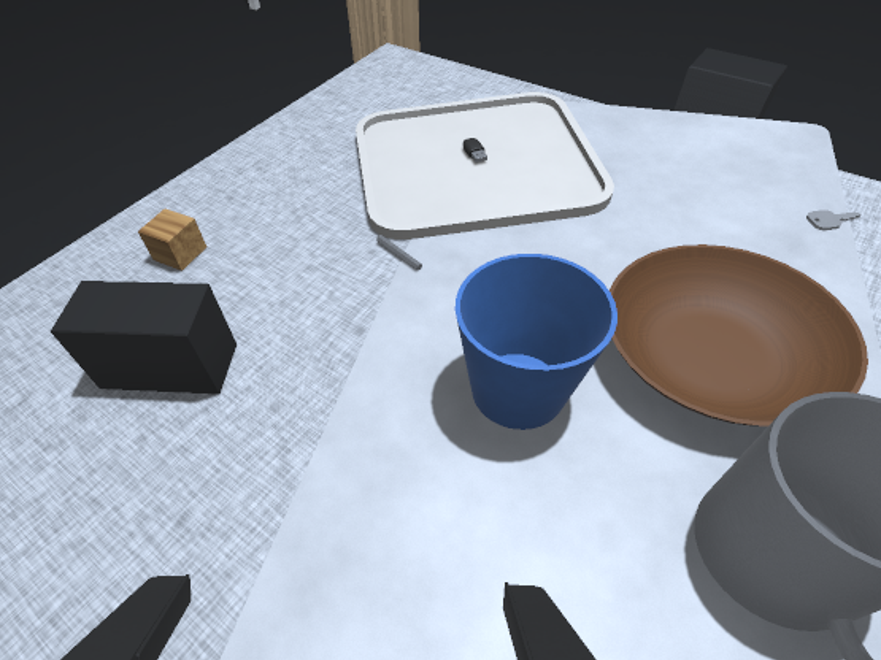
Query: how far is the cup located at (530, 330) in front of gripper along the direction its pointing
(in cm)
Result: 27.4cm along the approach axis.
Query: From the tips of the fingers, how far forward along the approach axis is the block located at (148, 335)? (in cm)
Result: 24.2cm in the pointing direction.
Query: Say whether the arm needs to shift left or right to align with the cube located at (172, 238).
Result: It's left for the cube located at (172, 238).
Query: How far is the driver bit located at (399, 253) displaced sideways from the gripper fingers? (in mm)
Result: Something like 11mm right.
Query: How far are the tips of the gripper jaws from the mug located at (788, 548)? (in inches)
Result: 8.8in away.
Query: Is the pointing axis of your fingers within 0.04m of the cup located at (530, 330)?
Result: no
